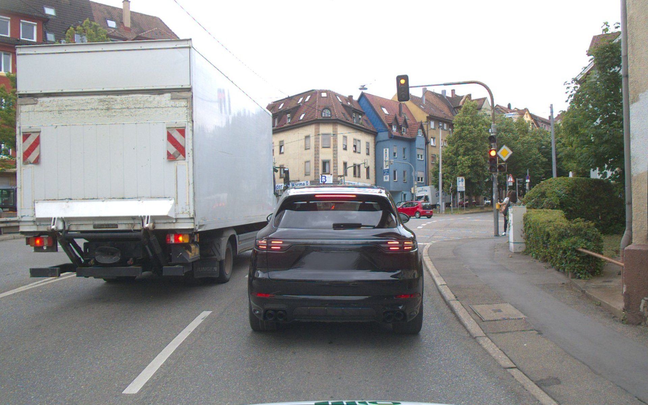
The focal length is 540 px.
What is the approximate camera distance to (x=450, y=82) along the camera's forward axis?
2137 cm

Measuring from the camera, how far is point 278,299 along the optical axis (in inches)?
220

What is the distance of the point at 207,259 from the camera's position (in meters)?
8.91

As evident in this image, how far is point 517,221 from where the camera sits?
12.9 metres

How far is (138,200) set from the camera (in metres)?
7.23

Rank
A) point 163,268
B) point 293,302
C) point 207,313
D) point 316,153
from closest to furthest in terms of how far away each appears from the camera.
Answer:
point 293,302, point 207,313, point 163,268, point 316,153

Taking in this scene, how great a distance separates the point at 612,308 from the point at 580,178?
10407mm

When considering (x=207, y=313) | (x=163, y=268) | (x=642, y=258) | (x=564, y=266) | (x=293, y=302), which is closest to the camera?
(x=293, y=302)

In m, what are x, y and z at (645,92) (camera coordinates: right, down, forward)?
(3.68, -1.19, 6.35)

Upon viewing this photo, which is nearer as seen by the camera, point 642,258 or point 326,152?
point 642,258

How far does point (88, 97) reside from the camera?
7.31 metres

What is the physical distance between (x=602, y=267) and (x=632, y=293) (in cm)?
256

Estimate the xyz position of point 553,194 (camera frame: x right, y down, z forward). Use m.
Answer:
(6.43, -0.13, 15.61)

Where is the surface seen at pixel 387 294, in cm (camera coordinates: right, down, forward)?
(60, 93, 558)

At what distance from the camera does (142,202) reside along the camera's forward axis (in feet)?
23.7

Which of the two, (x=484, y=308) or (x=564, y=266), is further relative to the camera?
(x=564, y=266)

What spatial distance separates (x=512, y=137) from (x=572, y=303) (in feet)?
211

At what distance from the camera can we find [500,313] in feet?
22.6

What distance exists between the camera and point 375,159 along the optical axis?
259ft

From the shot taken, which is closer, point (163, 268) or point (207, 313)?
point (207, 313)

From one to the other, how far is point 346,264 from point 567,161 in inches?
538

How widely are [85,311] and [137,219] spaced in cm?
139

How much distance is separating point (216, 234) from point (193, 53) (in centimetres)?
295
